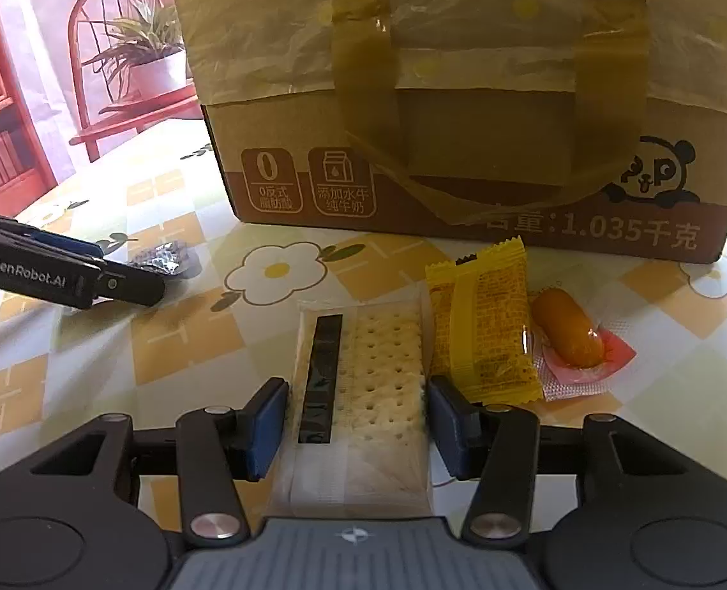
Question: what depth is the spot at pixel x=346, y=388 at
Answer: The depth is 127 millimeters.

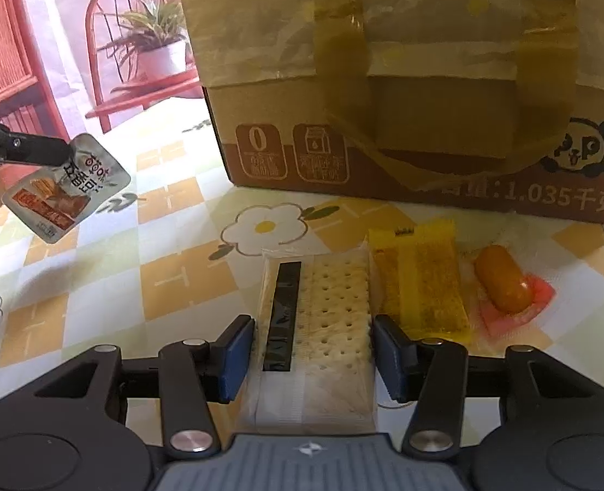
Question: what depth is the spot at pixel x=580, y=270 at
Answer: The depth is 180 millimeters.

